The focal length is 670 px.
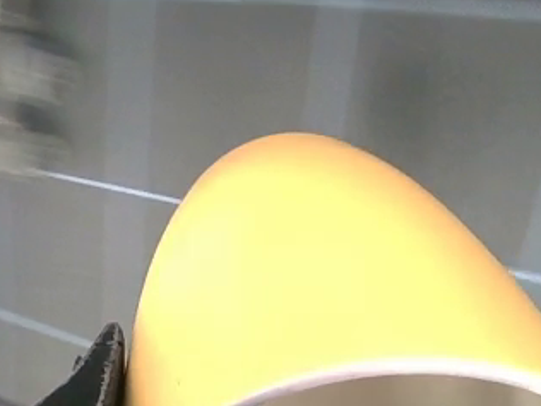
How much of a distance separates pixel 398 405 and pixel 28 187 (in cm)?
32.6

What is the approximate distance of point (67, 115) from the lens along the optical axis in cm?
38.7

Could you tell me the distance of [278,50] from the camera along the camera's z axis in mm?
335

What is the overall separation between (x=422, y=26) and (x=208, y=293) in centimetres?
23.9

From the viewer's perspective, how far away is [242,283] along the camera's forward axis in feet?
0.327

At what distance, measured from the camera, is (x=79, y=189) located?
0.397 meters

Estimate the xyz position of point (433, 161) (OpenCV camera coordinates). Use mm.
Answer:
(73, -18, 322)

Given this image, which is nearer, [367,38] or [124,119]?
[367,38]

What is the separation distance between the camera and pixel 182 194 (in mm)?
372

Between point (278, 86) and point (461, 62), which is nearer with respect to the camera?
point (461, 62)

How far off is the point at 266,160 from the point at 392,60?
195 millimetres

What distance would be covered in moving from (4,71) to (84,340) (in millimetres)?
179

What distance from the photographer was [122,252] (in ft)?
1.299

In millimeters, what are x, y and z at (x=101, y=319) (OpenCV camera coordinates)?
(-107, 74, 414)

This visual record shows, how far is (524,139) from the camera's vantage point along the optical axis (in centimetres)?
30.6

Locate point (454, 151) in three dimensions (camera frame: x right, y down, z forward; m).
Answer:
(0.080, -0.022, 0.317)

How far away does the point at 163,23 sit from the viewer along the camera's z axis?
1.157 ft

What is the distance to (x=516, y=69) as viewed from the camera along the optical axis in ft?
0.989

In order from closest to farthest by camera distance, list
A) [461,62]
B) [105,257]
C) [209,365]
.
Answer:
[209,365], [461,62], [105,257]

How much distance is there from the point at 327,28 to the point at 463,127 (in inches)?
2.98

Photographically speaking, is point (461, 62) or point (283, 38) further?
point (283, 38)

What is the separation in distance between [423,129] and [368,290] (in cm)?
23.7

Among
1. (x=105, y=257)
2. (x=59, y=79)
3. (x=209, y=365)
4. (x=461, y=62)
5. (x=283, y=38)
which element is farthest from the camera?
(x=105, y=257)
